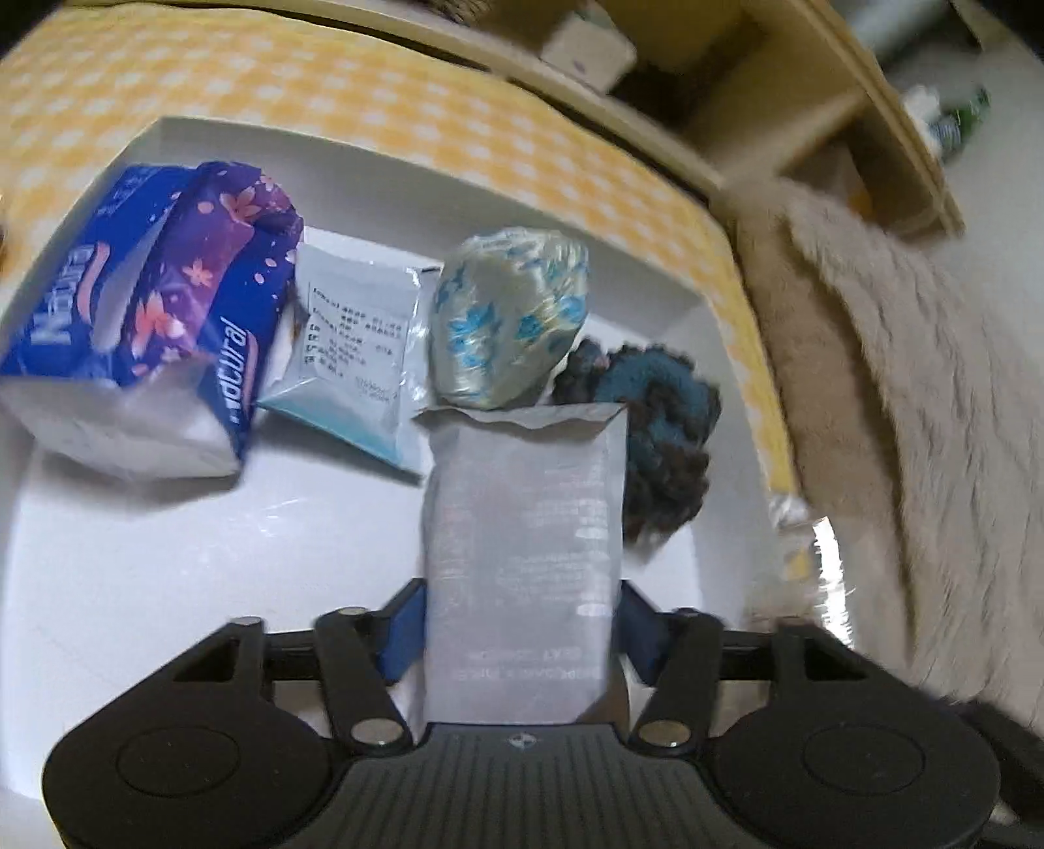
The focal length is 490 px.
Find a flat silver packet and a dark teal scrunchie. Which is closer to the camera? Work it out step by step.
Flat silver packet: pixel (522, 549), depth: about 14.2 cm
Dark teal scrunchie: pixel (653, 432), depth: about 19.1 cm
Compare the depths: 14.2 < 19.1
Closer: flat silver packet
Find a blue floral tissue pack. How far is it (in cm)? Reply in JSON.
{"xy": [151, 314], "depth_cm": 10.4}
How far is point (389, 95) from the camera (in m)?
0.270
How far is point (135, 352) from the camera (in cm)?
9.8
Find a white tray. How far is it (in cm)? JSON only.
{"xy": [457, 190], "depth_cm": 19.9}
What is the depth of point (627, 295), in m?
0.265
